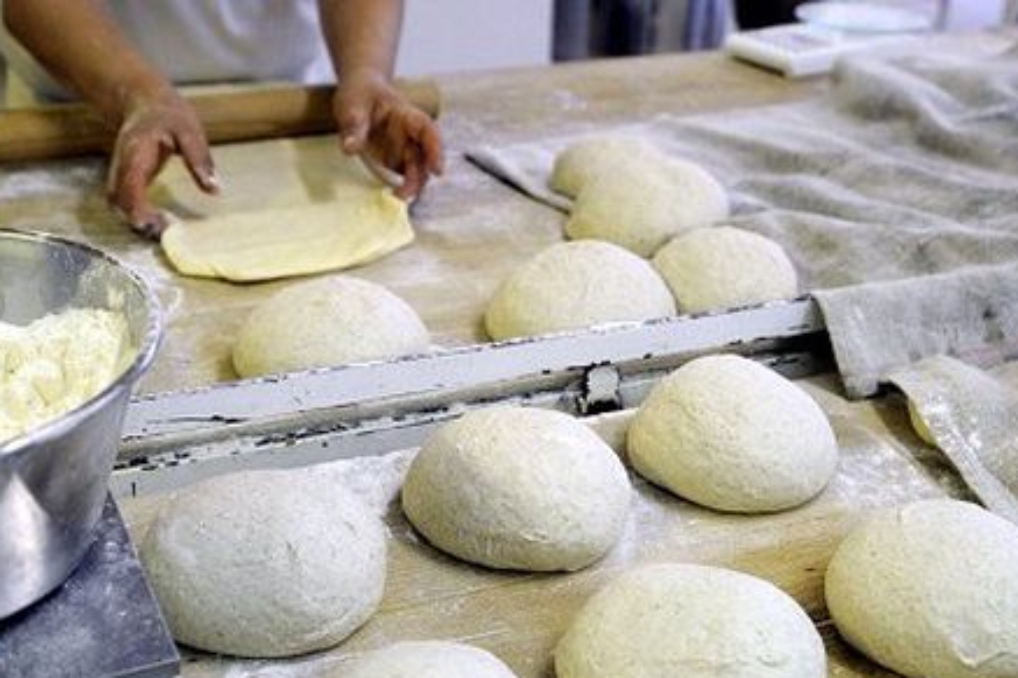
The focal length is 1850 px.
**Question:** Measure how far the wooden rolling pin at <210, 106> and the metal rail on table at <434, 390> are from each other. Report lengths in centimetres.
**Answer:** roughly 50.2 centimetres

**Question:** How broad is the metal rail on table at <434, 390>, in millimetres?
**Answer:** roughly 47 millimetres

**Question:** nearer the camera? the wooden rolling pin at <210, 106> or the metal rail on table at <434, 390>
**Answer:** The metal rail on table is nearer the lens.

